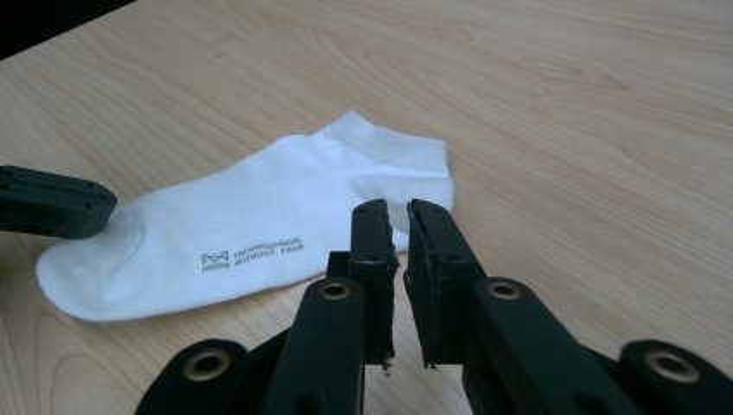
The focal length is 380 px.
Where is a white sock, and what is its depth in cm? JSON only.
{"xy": [232, 234], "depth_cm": 17.0}
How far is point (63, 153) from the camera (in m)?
0.229
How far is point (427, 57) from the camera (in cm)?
24.8
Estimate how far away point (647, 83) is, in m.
0.209
